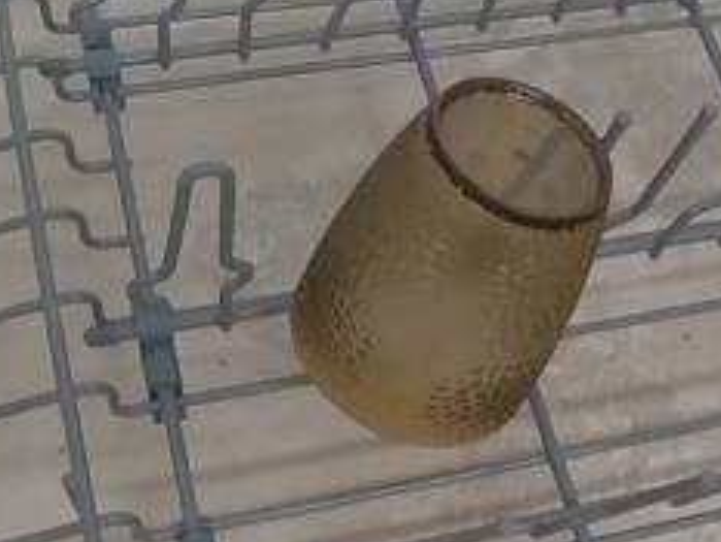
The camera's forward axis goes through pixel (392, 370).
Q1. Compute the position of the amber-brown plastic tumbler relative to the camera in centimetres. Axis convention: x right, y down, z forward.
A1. (1.4, -2.4, 29.1)

